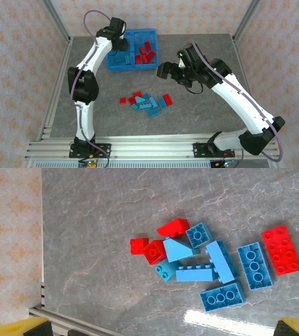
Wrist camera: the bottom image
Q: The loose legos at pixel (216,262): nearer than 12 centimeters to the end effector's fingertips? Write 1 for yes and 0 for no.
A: 0
